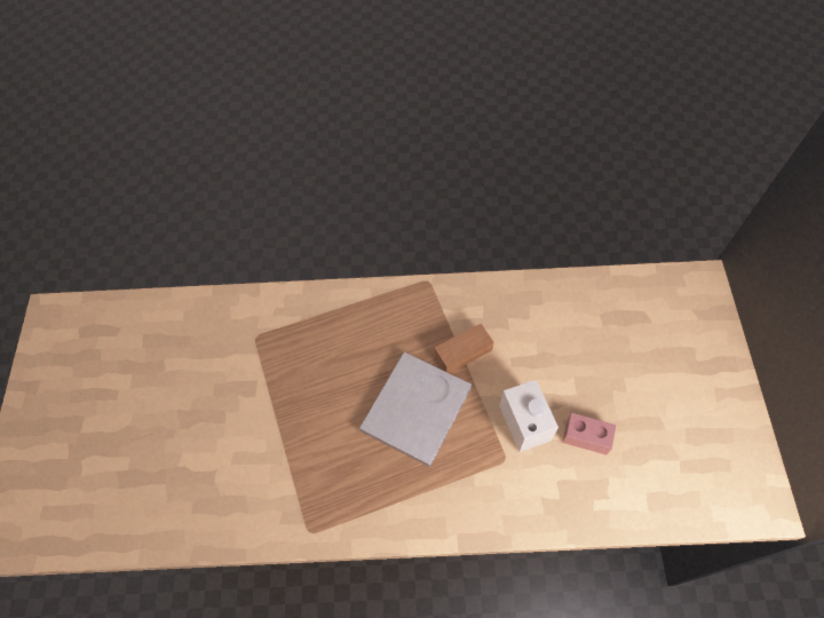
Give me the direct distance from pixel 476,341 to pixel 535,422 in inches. 8
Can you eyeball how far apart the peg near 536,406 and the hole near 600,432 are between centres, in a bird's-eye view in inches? 5
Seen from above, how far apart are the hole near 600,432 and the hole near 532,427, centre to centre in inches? 5
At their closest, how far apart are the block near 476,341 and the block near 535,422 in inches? 4
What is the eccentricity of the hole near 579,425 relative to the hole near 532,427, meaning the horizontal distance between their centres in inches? 3
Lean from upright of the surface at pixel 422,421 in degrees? 90
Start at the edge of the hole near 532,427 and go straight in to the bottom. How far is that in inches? 1
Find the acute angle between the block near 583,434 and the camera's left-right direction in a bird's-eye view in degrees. 17
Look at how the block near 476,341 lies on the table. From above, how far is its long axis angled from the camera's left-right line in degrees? 29
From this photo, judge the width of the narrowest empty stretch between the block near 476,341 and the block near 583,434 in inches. 7
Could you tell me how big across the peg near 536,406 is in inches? 1
